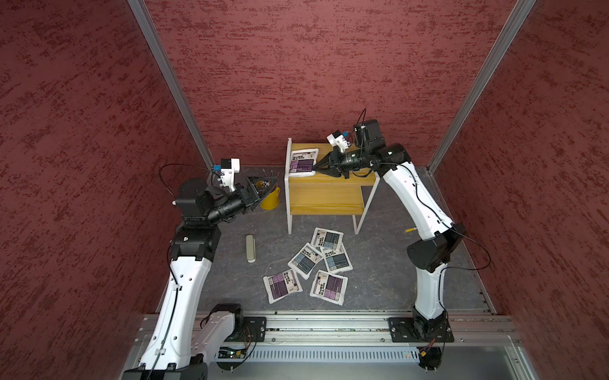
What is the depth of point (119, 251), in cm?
67.2
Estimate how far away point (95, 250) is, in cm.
59.9
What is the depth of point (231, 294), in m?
0.827
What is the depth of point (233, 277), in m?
0.867
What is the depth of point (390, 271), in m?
0.879
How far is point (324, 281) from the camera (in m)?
0.844
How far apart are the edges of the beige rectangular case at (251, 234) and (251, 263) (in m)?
0.112
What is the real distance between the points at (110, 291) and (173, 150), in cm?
52.8
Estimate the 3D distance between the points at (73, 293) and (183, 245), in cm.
33.8
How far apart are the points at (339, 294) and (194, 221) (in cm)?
56.9
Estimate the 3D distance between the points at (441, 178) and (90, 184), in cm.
138.4
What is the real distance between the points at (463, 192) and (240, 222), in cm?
100.0
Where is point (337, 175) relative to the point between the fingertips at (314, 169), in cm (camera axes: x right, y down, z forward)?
6.9, 2.3, -3.6
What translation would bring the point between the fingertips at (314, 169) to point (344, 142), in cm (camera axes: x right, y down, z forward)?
9.5, -8.2, -1.9
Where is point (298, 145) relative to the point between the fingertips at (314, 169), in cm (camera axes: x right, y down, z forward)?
-5.7, -9.7, 11.9
